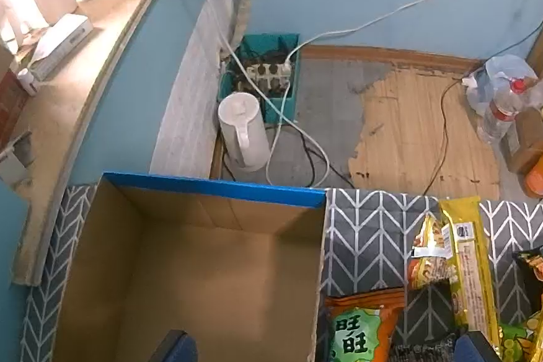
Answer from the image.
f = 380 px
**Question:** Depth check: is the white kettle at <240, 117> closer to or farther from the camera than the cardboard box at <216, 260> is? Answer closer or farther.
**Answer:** Farther

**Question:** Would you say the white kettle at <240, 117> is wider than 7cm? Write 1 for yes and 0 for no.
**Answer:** 1

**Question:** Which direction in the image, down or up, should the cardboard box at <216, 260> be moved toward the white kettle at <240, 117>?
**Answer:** Up

